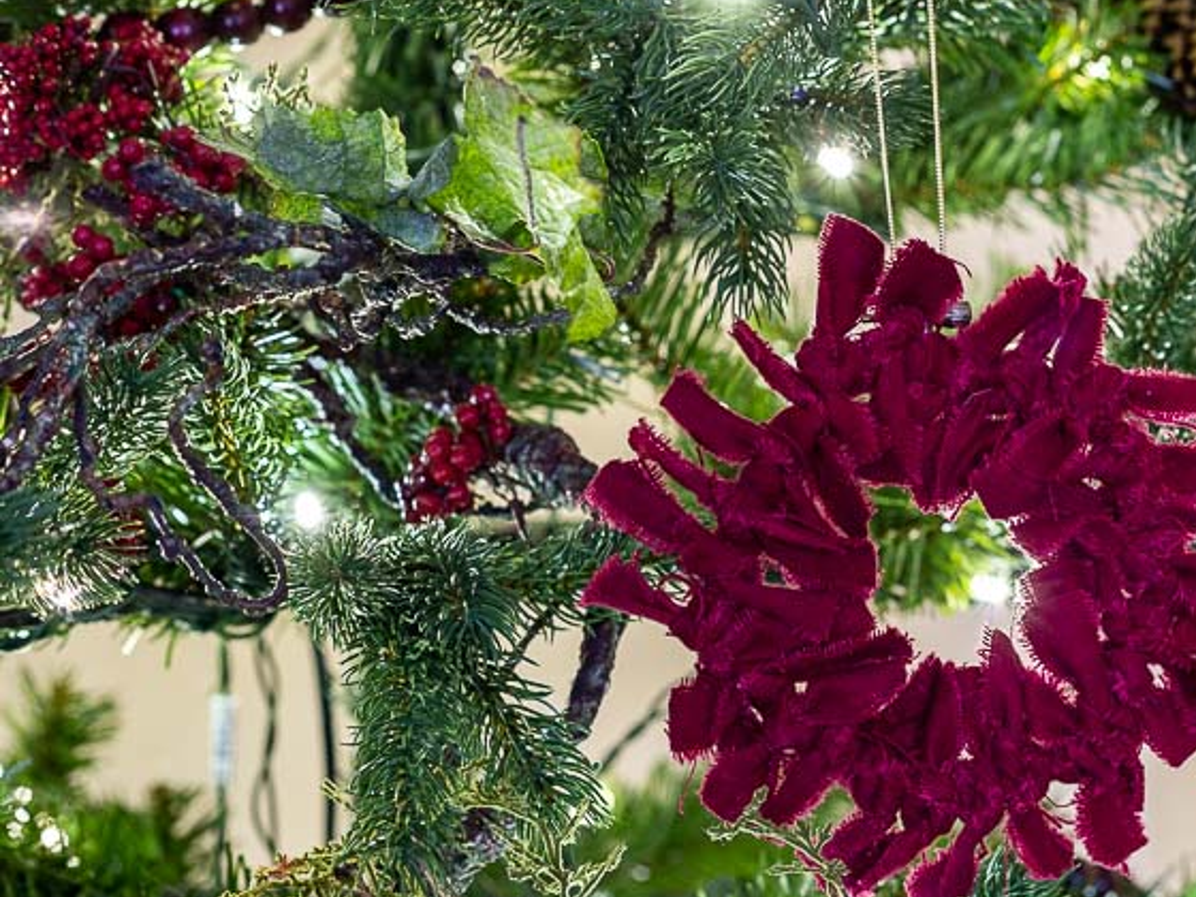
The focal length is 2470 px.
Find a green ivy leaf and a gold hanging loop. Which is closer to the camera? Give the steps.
Green ivy leaf: pixel (520, 195), depth ≈ 40.6 cm
Gold hanging loop: pixel (932, 56), depth ≈ 45.4 cm
Depths: 40.6 < 45.4
Answer: green ivy leaf
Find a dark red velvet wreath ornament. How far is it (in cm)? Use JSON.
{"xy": [945, 447], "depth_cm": 40.4}
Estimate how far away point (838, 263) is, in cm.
41.4
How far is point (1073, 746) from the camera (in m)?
0.402
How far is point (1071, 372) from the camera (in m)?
0.407
